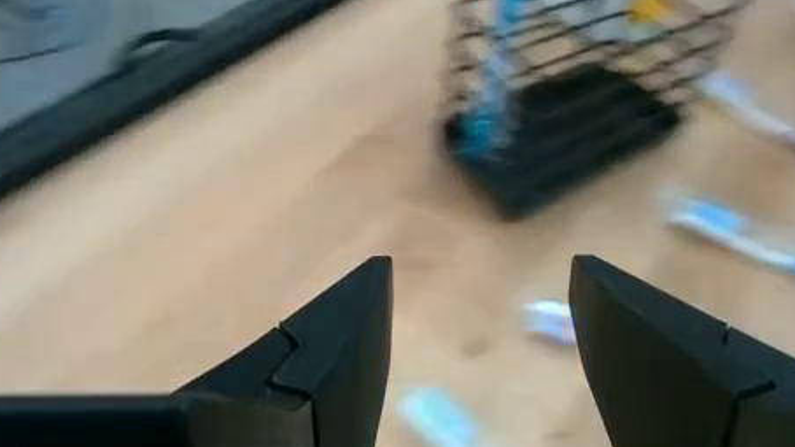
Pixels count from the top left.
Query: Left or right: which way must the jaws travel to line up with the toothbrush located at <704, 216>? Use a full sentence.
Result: From the hand's current position, the toothbrush located at <704, 216> is to the right.
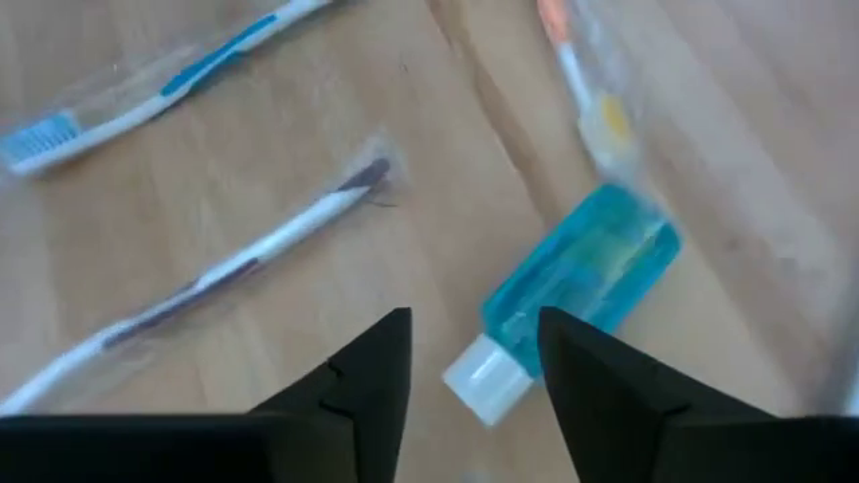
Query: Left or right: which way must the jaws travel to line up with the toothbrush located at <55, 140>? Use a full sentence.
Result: From the hand's current position, the toothbrush located at <55, 140> is to the left.
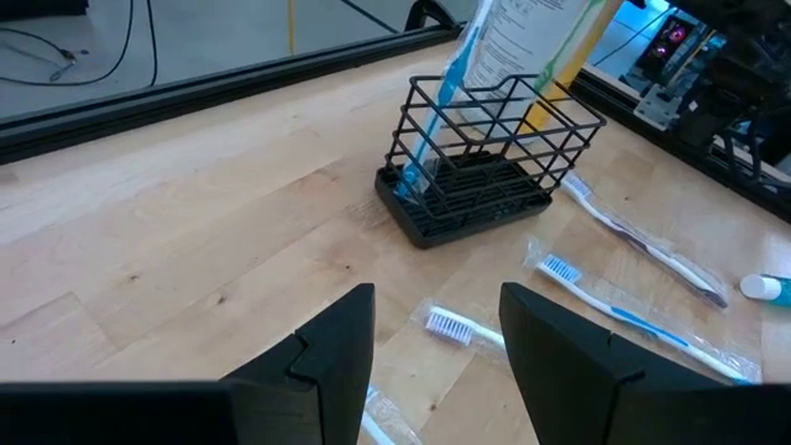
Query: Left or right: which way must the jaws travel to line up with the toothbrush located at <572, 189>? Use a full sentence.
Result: From the hand's current position, the toothbrush located at <572, 189> is to the right.
